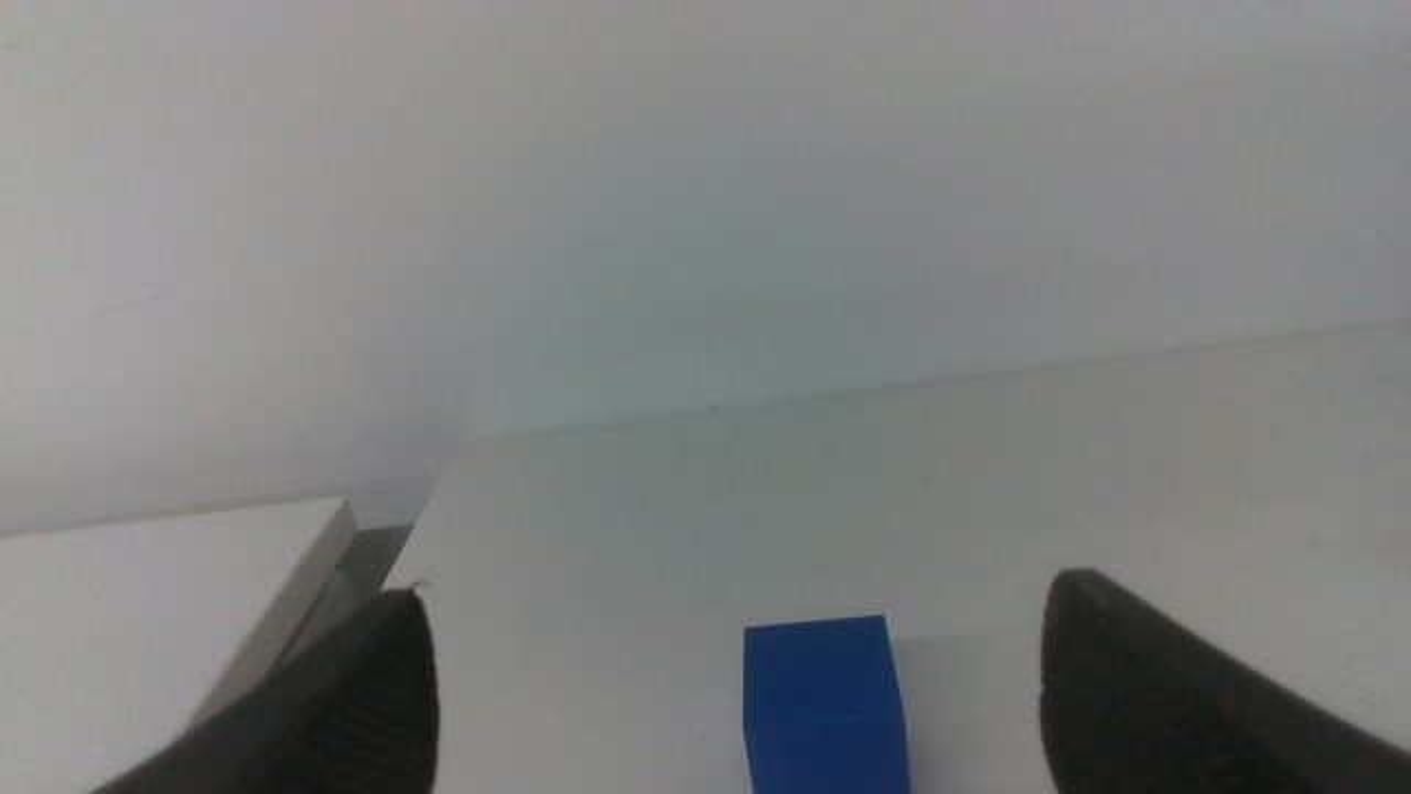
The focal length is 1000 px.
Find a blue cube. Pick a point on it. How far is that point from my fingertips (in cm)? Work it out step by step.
Where the fingertips would meet: at (747, 641), depth ≈ 11.9 cm
Blue cube: at (823, 704), depth ≈ 31.7 cm
Ahead = object depth − fingertip depth = 31.7 − 11.9 = 19.8 cm
Right of the fingertips ≈ 3.0 cm
Down from the fingertips ≈ 6.7 cm
Distance = √(ahead² + right² + down²) = √(19.8² + 3.0² + 6.7²) = 21.1 cm
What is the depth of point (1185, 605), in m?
0.40
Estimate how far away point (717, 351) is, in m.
0.63
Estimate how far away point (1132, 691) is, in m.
0.09
